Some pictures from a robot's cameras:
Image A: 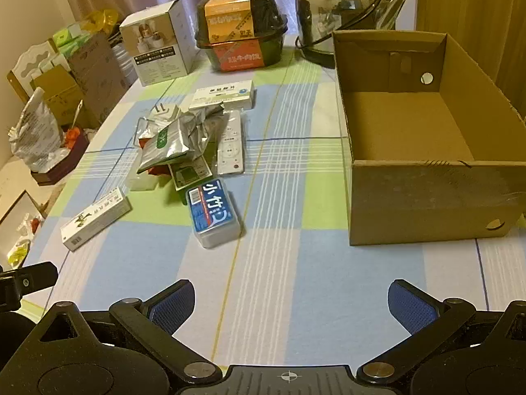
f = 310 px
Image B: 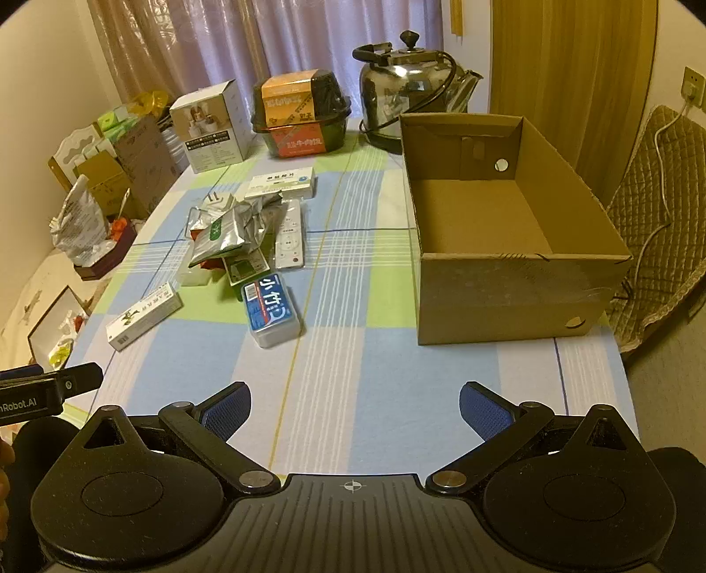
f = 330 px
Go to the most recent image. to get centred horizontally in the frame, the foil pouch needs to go right.
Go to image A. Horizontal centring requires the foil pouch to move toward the right.
